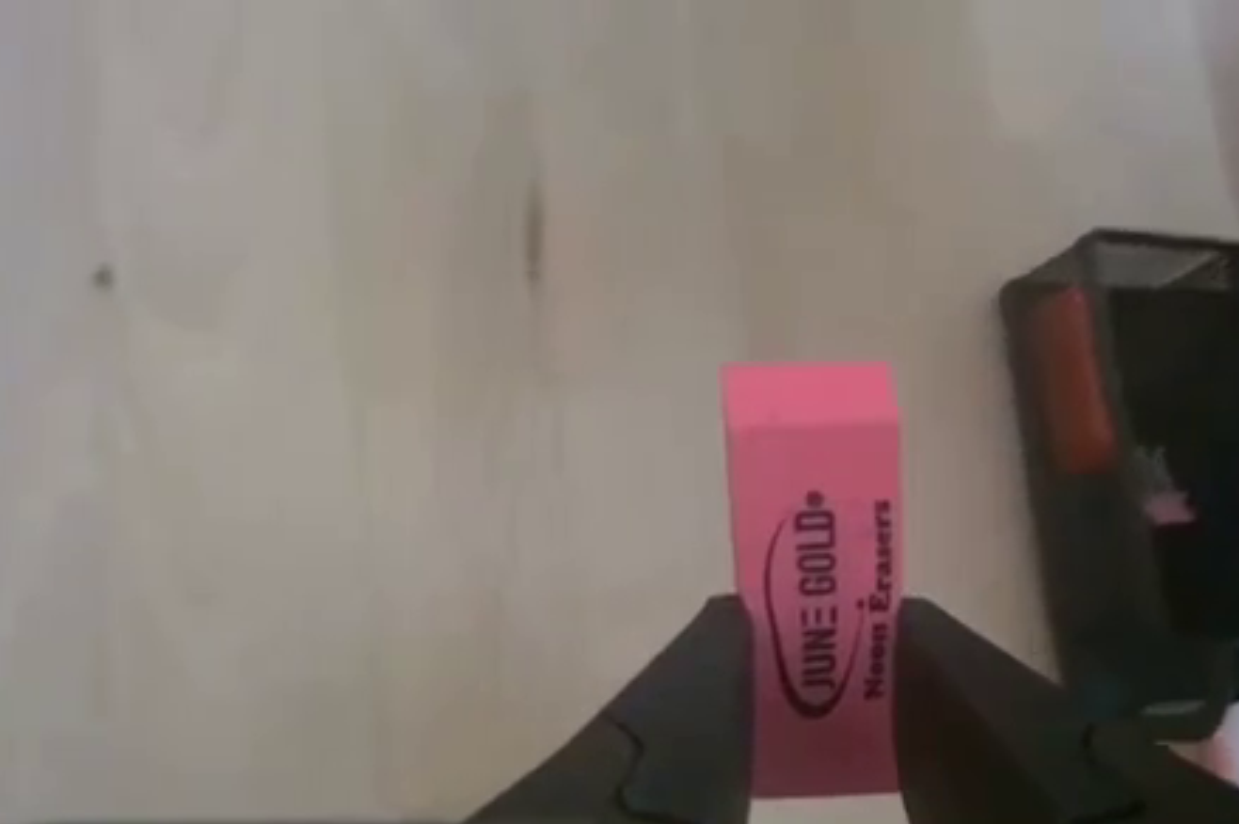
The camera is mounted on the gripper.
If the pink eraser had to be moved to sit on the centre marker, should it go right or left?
left
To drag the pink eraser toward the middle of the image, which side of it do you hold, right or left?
left
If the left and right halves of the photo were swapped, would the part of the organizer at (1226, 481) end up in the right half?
no
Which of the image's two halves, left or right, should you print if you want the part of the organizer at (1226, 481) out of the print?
left
